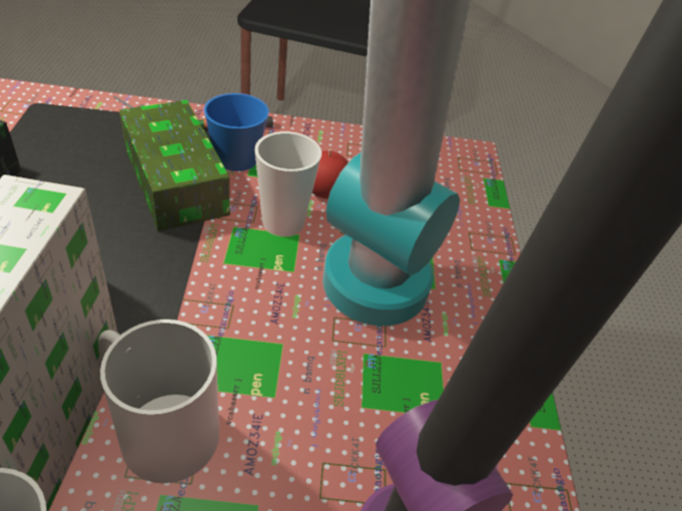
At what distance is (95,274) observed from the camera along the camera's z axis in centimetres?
48.0

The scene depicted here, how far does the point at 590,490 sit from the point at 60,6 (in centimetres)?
260.3

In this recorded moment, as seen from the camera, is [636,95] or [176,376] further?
[176,376]

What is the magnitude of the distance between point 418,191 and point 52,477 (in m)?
0.374

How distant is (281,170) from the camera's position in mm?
635

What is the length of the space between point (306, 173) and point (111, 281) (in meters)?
0.237

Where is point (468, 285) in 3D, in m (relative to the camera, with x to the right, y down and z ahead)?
(0.146, 0.034, 0.697)

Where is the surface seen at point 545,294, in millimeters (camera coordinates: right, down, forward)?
(86, 16, 256)

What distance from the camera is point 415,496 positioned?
1.193 ft

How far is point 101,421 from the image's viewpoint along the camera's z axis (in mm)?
529

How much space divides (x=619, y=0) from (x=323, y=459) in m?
2.498

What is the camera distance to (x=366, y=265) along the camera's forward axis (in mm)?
614

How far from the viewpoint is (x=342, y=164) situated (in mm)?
743

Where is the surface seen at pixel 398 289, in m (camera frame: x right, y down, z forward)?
(0.060, 0.035, 0.632)

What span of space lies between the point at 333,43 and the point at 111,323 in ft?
4.021

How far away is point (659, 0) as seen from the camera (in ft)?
7.454

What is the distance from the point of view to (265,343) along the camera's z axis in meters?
0.607

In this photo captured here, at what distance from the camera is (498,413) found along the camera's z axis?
30.5 cm

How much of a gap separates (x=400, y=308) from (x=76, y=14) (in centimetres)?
242.8
